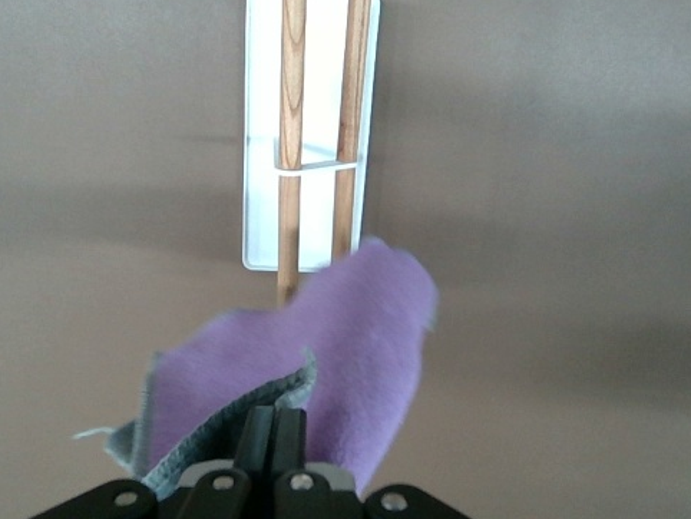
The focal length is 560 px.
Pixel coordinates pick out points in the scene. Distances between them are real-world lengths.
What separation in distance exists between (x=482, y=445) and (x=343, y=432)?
0.513m

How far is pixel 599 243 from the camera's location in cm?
54.6

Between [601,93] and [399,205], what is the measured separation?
7.83 inches

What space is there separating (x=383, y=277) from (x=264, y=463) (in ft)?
0.366

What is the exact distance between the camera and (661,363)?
0.605 meters

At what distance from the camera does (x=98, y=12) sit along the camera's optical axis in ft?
1.393

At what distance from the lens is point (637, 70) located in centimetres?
48.9

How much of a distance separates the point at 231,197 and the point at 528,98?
0.895 ft

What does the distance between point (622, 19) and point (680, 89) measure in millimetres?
85

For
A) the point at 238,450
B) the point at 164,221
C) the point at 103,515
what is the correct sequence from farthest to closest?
1. the point at 164,221
2. the point at 238,450
3. the point at 103,515

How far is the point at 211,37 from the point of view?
0.441 m

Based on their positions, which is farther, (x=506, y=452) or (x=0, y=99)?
(x=506, y=452)

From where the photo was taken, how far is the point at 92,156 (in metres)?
0.465

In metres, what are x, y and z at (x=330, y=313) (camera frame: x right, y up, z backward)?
(-0.006, -0.021, -0.215)

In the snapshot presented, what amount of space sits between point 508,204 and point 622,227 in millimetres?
117

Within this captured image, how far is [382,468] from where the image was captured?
0.620 meters

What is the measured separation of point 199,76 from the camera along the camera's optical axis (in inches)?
17.76

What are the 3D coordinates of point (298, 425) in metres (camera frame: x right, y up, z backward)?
(-0.013, -0.045, -0.150)

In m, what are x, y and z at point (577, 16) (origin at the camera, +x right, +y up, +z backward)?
(0.191, 0.202, -0.467)

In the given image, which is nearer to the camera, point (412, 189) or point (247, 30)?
point (247, 30)

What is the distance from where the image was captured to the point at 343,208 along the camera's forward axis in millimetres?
402

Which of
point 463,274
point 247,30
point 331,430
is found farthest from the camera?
point 463,274
